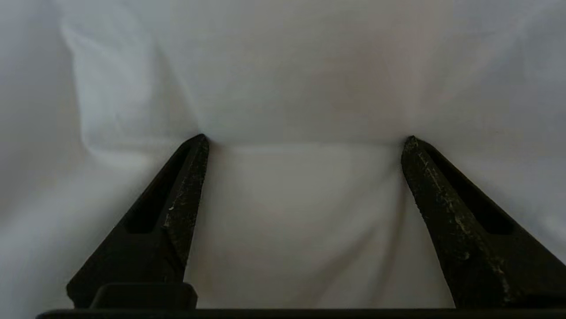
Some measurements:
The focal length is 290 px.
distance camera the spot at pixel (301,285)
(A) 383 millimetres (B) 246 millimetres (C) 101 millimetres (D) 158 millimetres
D
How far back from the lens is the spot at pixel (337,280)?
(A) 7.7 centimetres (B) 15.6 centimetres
B
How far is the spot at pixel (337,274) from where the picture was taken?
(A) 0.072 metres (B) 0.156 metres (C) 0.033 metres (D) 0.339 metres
B
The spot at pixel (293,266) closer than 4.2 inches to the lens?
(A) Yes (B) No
B
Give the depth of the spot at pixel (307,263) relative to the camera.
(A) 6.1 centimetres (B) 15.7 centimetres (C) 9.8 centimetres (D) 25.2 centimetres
B
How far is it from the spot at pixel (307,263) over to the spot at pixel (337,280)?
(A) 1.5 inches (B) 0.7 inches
B
